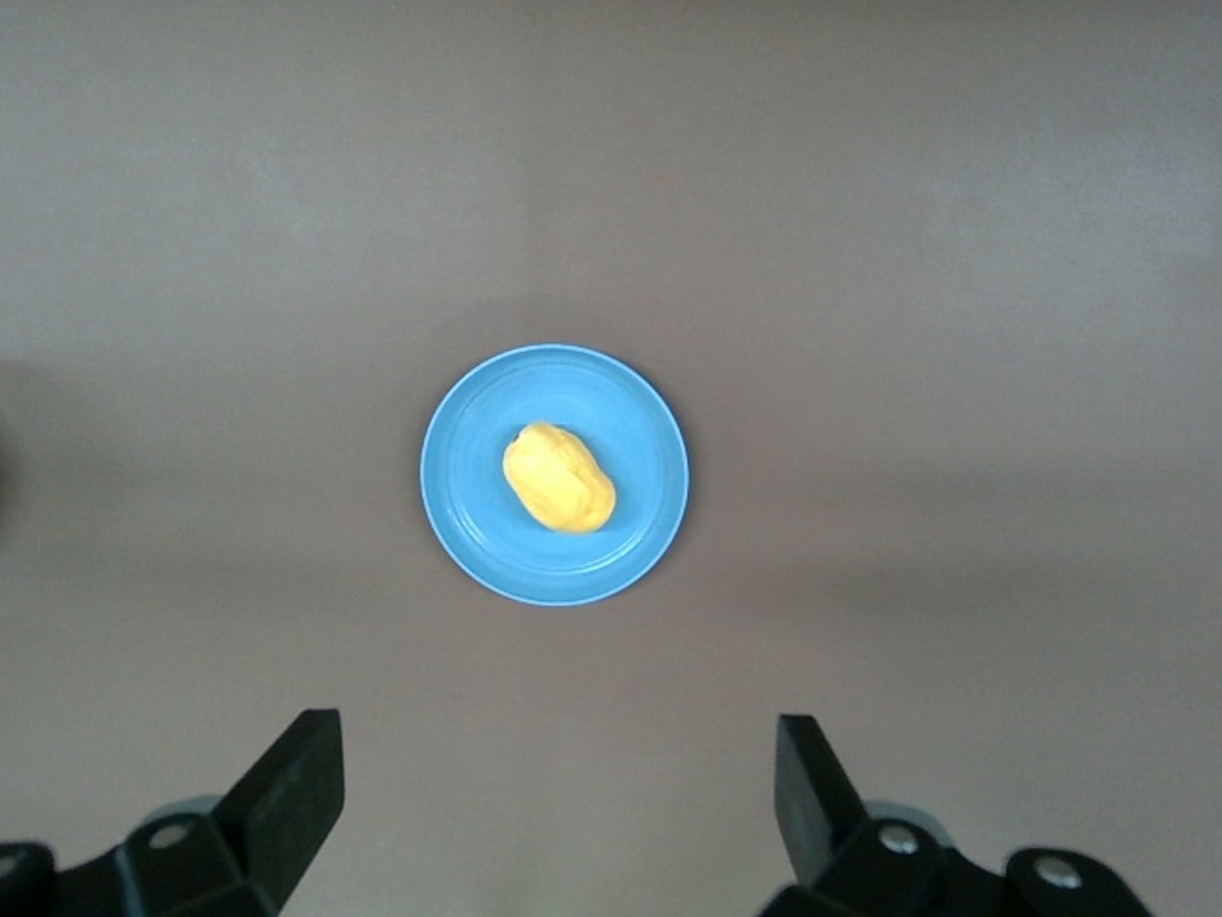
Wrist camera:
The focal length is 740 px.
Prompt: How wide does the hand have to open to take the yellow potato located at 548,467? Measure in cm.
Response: 6.1 centimeters

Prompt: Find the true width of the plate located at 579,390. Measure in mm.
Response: 199 millimeters

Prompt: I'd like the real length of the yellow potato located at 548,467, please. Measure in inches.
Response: 3.4 inches

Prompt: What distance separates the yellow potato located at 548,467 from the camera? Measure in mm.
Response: 514 millimeters

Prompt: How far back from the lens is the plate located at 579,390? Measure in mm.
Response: 551 millimeters

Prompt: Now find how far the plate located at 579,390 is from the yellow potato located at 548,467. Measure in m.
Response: 0.070 meters

